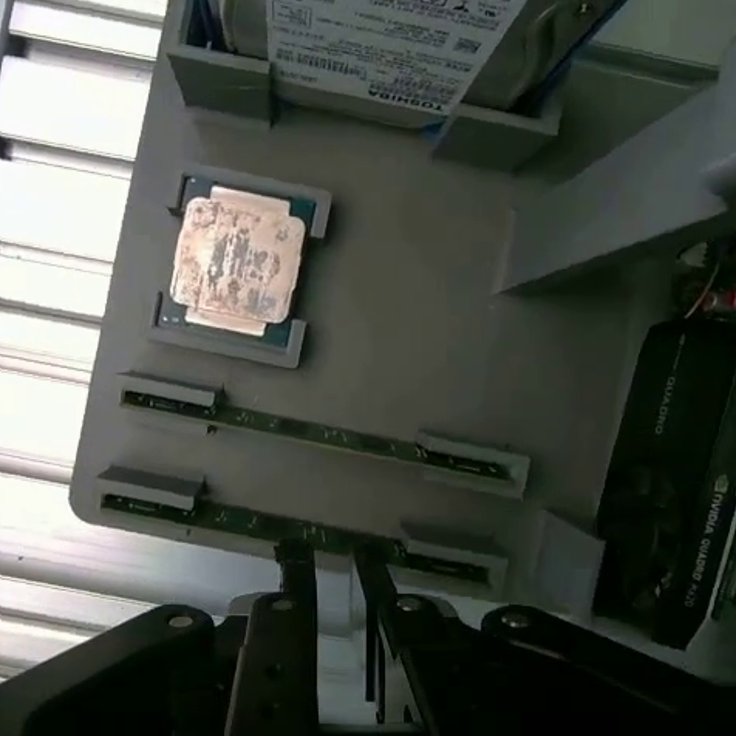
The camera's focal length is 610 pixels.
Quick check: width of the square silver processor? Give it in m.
0.04
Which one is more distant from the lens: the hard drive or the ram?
ram
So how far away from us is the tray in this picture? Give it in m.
0.23
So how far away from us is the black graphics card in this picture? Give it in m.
0.17
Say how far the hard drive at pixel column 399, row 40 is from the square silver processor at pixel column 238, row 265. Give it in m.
0.09
